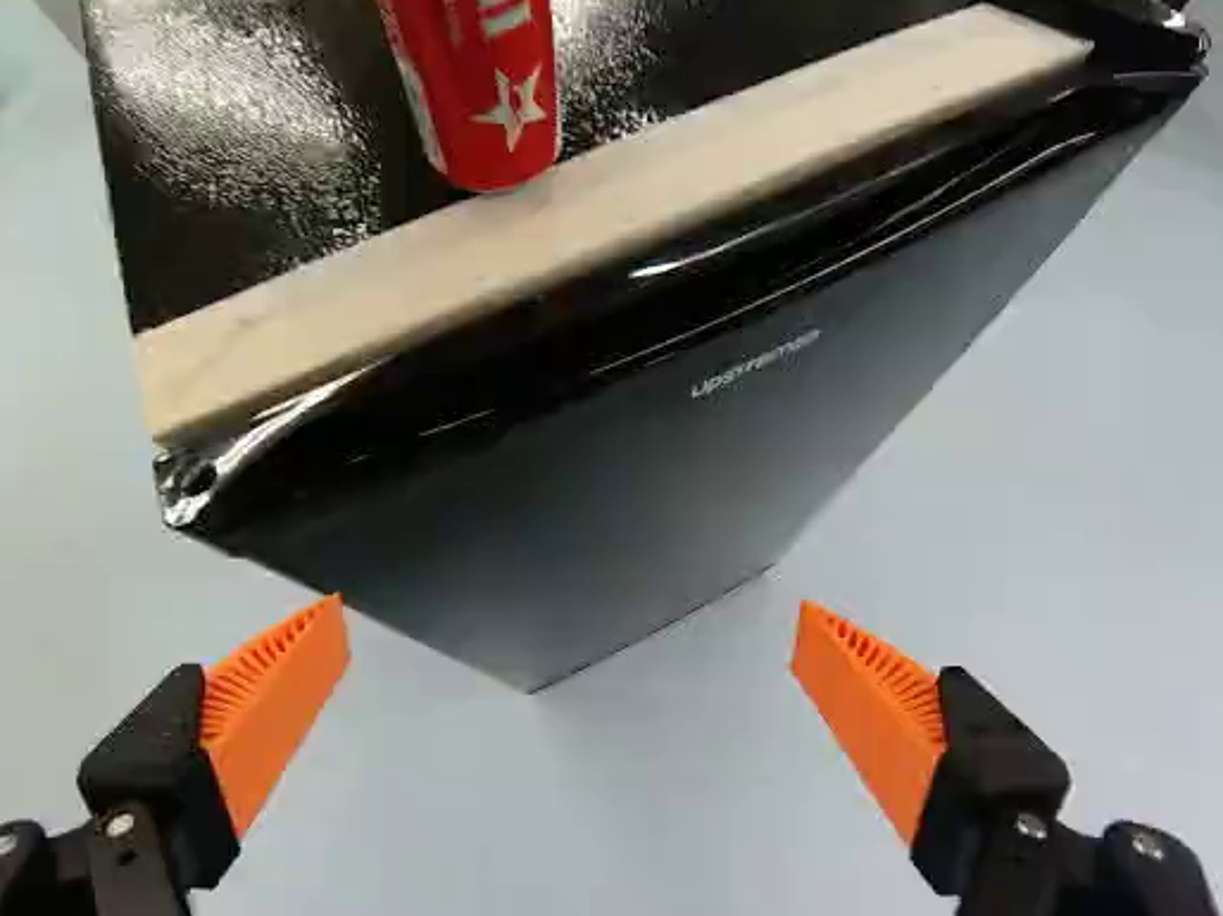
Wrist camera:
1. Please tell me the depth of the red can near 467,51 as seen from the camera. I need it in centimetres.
19.3cm
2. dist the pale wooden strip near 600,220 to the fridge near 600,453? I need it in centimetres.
10.5cm
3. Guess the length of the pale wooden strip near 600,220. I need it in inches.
16.7in
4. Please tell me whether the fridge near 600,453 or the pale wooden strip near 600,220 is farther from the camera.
The fridge
